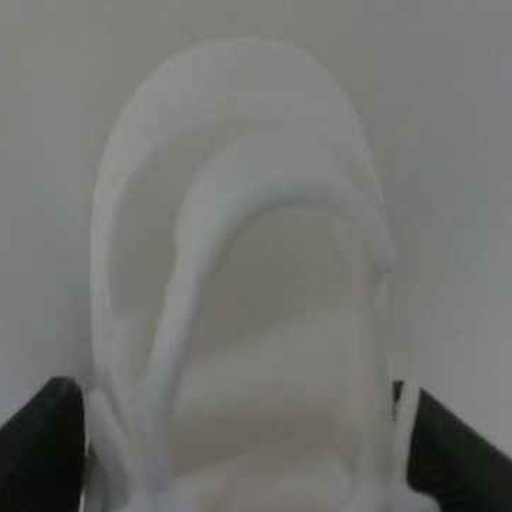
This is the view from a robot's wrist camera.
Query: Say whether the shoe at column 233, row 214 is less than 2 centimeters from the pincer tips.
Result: no
